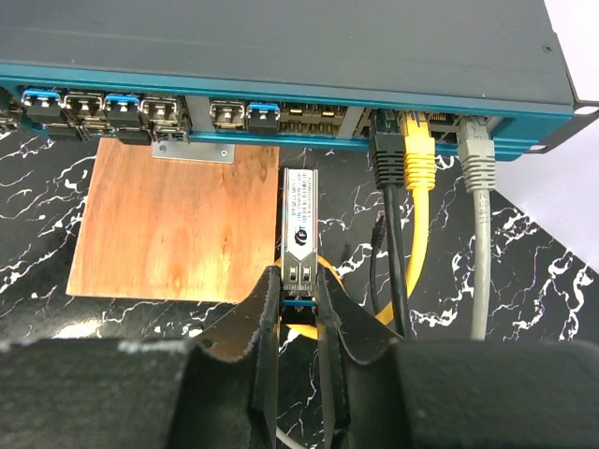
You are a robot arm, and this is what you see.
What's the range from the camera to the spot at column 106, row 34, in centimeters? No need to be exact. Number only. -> 14
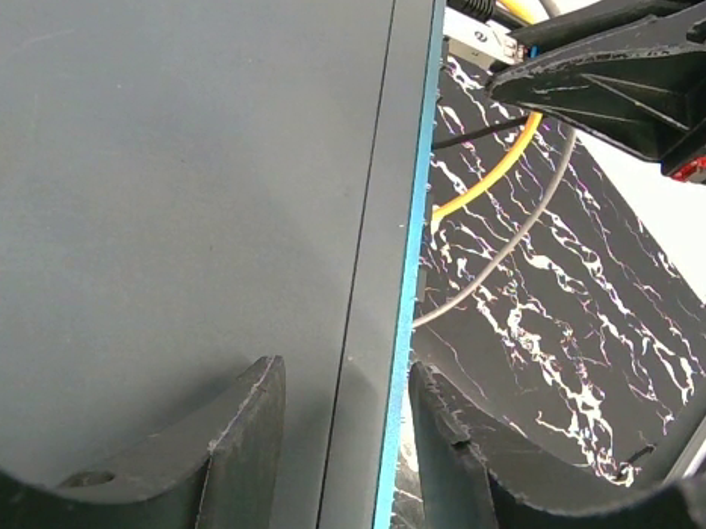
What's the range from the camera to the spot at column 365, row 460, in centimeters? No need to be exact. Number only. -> 16
